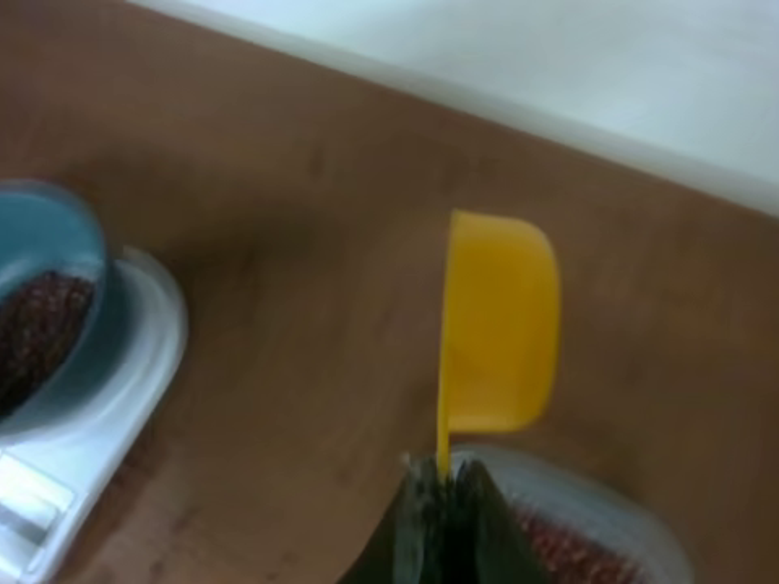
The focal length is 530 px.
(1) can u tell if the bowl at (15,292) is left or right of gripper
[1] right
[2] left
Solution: 2
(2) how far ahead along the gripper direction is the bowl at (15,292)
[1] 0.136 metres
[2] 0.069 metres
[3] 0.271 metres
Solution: 3
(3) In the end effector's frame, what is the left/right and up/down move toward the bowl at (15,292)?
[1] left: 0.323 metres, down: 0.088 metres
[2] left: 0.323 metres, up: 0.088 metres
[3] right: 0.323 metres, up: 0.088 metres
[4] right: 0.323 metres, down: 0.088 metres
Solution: 1
